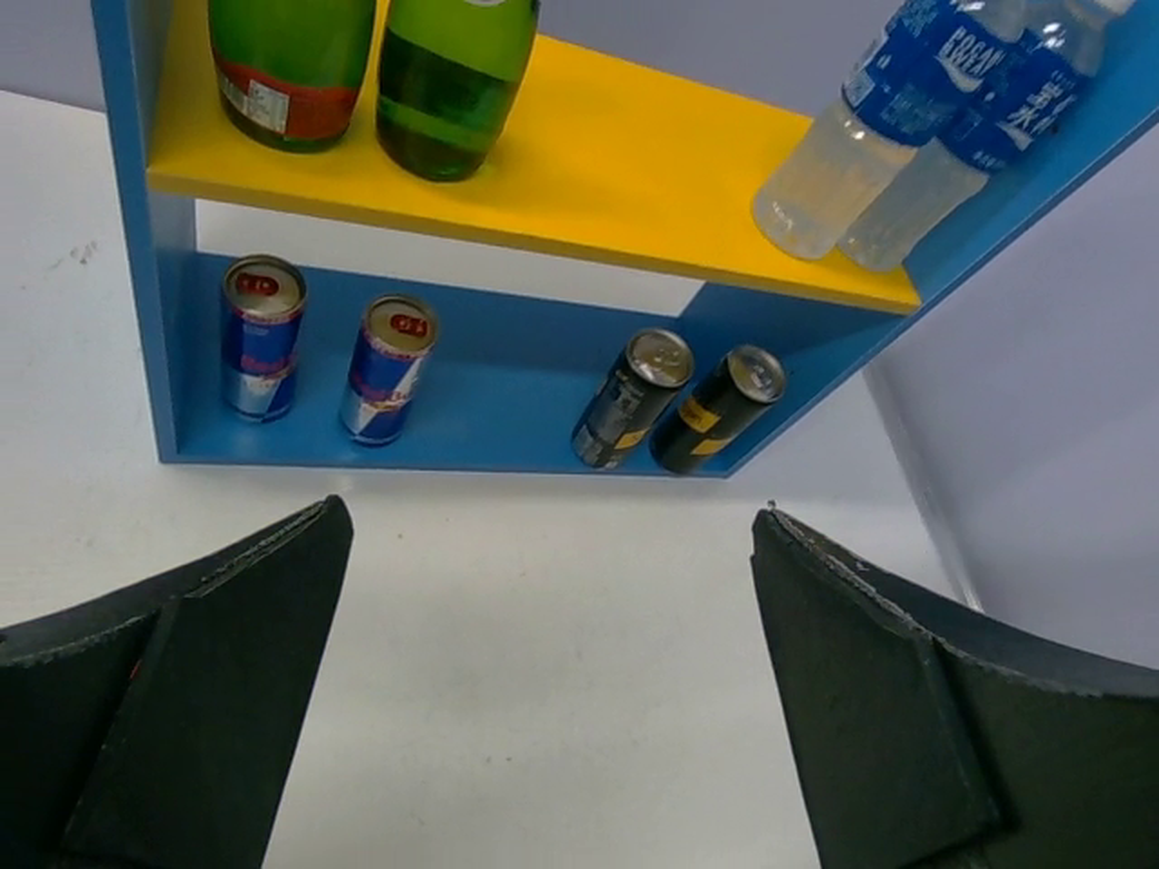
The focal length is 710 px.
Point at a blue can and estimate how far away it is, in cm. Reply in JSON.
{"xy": [263, 288], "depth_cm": 45.1}
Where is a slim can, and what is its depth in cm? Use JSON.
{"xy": [743, 388], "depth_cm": 56.9}
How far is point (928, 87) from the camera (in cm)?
37.6
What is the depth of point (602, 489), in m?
0.658
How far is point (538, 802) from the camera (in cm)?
49.9
